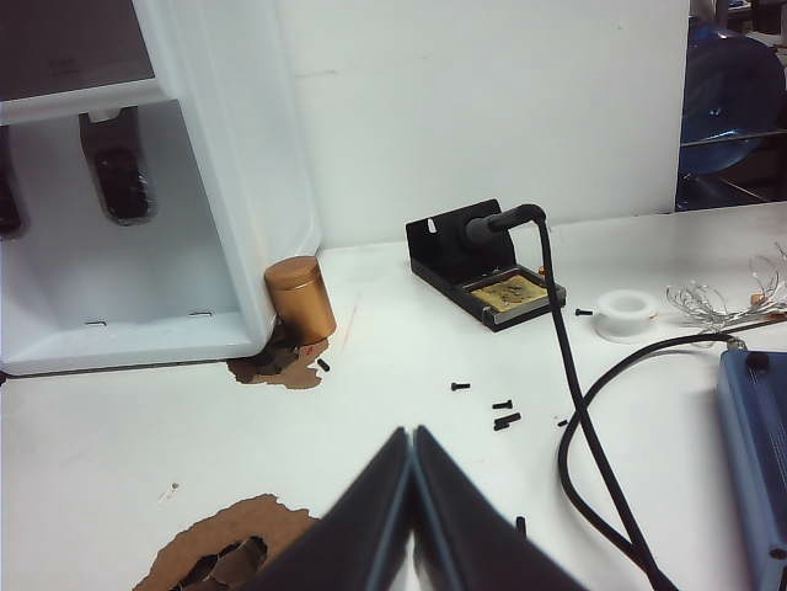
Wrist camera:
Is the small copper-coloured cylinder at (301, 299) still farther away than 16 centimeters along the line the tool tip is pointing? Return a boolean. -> true
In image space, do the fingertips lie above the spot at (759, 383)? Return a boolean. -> False.
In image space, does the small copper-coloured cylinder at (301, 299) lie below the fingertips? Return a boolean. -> False.
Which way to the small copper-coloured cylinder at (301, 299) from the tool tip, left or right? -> Pretty sure it's left.
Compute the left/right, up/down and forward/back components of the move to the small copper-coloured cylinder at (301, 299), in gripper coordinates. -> Move the gripper 8.1 centimeters left, 16.9 centimeters down and 33.5 centimeters forward.
